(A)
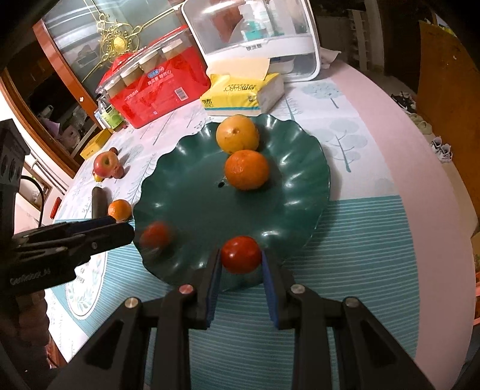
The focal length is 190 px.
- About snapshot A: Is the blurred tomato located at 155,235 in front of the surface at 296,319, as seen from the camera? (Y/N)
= N.
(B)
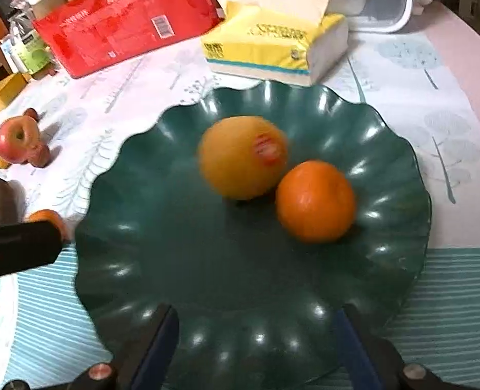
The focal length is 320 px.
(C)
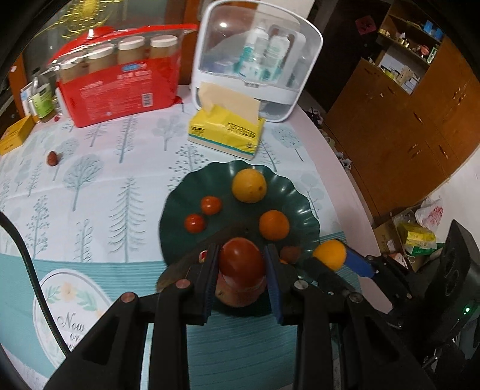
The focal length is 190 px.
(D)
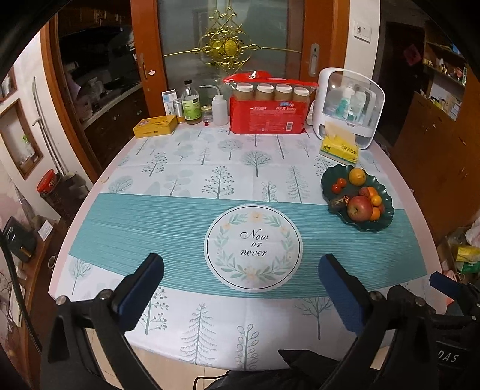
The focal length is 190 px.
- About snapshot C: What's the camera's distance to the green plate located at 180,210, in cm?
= 25.7
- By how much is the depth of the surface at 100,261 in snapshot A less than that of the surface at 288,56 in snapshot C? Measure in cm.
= 6.0
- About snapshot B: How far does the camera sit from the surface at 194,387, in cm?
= 12.8
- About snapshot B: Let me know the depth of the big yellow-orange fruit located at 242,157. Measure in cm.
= 18.3
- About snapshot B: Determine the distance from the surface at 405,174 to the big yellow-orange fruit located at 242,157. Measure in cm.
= 10.3
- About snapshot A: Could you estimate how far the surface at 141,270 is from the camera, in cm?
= 19.9
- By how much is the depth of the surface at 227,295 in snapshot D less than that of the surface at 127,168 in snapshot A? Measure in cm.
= 4.9
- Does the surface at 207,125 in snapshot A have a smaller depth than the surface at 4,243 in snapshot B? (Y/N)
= N.
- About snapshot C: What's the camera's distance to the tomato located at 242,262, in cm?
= 10.2
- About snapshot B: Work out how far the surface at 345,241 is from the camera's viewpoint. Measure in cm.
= 17.7
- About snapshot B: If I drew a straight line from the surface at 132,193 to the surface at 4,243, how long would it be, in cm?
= 15.4
